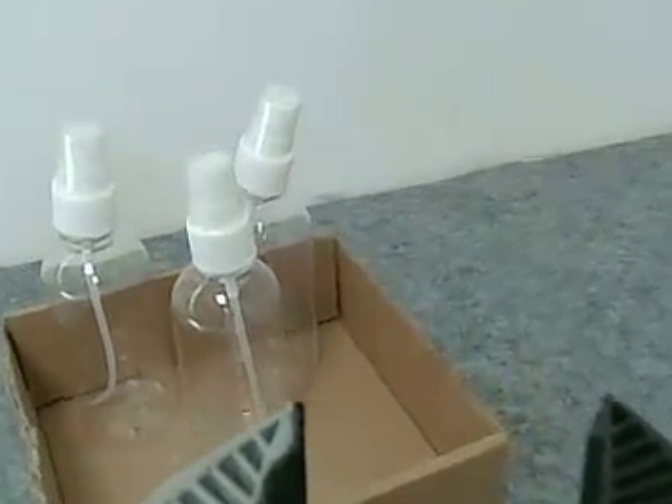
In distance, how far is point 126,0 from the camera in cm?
49.1

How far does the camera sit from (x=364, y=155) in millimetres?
597

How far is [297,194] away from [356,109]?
0.074 m

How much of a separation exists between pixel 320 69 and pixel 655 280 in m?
0.247

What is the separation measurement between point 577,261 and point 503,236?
0.052 m

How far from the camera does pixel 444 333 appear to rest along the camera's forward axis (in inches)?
19.10

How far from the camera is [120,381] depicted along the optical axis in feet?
1.533

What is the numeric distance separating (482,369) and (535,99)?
0.782ft

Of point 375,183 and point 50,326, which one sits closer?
point 50,326

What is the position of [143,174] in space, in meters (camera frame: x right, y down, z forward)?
(-0.121, -0.049, 0.558)

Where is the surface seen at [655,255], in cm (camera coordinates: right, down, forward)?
(20.2, 0.2, 53.0)

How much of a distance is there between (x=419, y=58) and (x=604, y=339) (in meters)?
0.221

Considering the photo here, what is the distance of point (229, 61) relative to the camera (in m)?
0.529

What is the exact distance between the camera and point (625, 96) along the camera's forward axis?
0.634m

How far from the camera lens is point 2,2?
0.473m

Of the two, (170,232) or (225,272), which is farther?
(170,232)

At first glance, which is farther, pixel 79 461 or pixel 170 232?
pixel 170 232

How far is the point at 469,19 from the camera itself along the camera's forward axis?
22.17 inches

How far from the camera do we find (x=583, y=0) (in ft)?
1.894

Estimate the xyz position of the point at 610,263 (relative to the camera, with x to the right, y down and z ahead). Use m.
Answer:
(0.171, 0.007, 0.527)

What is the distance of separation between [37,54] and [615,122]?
0.406 metres
